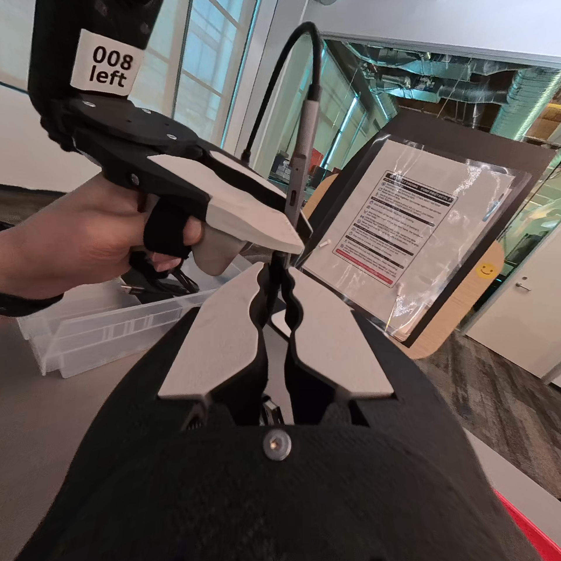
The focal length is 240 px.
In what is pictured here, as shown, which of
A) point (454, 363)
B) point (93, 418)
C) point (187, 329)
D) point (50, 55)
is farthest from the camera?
point (454, 363)

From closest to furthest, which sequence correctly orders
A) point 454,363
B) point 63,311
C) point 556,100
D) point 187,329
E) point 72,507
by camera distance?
point 72,507 → point 187,329 → point 63,311 → point 454,363 → point 556,100

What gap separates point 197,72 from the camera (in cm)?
255.7

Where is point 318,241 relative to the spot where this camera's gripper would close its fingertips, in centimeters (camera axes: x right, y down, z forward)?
(7.8, -7.1, 32.7)

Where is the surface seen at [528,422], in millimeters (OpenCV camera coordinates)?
(2092, 1196, 1984)

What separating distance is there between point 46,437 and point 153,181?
289 mm

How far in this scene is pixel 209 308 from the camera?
0.095 meters

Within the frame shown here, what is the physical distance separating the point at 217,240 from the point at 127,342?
26.7 cm

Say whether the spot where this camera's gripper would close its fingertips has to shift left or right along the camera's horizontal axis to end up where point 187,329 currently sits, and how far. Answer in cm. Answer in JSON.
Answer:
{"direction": "left", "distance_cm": 3.2}

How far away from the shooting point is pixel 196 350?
7.7 cm

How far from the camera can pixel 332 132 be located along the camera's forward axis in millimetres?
4924

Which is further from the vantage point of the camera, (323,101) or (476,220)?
(323,101)

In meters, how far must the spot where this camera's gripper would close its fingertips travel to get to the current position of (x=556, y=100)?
4.662

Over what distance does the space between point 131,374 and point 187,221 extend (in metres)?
0.087

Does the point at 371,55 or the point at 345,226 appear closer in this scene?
the point at 345,226

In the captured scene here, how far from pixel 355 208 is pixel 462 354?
3140 millimetres

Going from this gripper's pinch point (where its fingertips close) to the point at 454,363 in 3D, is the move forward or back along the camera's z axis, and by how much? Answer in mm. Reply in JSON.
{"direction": "forward", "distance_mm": 2276}

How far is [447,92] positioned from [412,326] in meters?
4.550

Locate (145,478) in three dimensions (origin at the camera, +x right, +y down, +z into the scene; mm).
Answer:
(-26, 38, 45)

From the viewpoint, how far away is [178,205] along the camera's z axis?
4.79 inches

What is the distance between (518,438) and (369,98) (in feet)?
19.289

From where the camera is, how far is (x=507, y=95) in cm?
293.9

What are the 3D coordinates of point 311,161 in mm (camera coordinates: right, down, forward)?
(521, -1981, 3906)

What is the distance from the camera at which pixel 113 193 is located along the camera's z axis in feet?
0.452

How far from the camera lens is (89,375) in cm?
29.5

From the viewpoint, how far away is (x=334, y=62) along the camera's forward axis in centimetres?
390.8
